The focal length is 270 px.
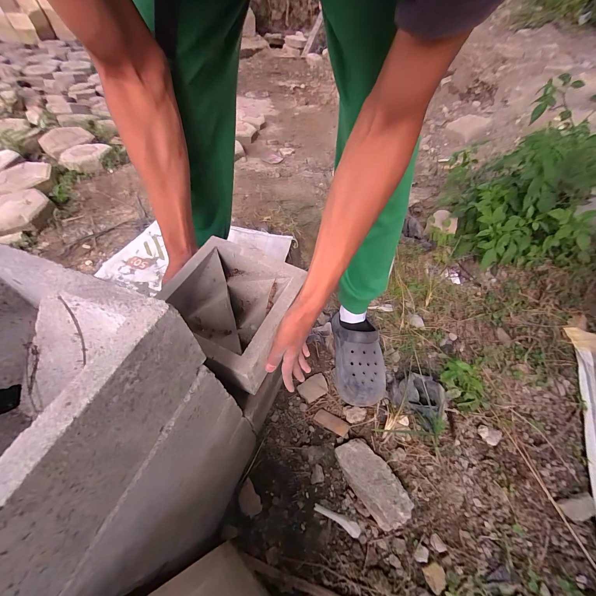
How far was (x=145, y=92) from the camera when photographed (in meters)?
0.325

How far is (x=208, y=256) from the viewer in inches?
18.86

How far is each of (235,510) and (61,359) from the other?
1.530 ft

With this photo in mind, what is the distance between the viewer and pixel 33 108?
1.433 meters

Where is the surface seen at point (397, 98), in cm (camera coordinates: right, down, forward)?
(9.6, -19.2, 25.8)

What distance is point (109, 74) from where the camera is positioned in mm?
301

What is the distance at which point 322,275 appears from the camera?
1.231 feet

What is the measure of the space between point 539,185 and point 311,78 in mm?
2276

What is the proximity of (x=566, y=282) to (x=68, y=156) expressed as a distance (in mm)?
1841

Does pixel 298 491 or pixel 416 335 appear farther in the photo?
pixel 416 335

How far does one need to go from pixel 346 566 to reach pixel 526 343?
62.1 centimetres

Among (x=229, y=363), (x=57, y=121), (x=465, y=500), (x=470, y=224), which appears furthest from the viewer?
(x=57, y=121)

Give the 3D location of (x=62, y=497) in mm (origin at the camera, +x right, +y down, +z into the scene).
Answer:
(-136, 115, 155)

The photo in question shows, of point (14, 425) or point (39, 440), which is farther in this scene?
point (14, 425)

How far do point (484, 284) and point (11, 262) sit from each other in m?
0.983

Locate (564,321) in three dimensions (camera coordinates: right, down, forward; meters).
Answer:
(0.679, 0.060, 0.684)

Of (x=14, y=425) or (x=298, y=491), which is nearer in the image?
(x=14, y=425)

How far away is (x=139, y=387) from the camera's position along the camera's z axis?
7.50 inches

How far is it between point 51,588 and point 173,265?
37.7 centimetres

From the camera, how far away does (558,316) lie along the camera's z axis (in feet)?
2.279

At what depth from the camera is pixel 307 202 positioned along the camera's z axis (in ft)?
3.791

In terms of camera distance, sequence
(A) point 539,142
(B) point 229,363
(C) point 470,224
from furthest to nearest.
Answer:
1. (C) point 470,224
2. (A) point 539,142
3. (B) point 229,363

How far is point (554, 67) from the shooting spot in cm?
166.6
